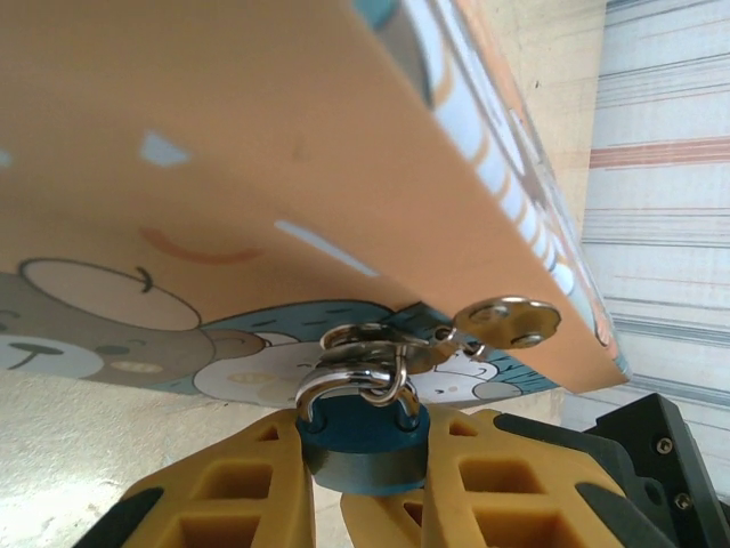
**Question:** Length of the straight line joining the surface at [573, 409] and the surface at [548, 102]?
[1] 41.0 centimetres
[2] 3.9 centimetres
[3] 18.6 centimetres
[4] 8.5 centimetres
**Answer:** [1] 41.0 centimetres

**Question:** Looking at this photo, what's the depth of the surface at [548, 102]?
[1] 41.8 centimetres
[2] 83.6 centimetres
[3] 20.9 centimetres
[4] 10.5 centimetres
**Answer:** [1] 41.8 centimetres

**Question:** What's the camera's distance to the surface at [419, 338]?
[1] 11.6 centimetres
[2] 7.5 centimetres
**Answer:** [2] 7.5 centimetres

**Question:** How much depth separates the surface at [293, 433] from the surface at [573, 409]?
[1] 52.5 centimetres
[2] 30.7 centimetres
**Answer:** [1] 52.5 centimetres

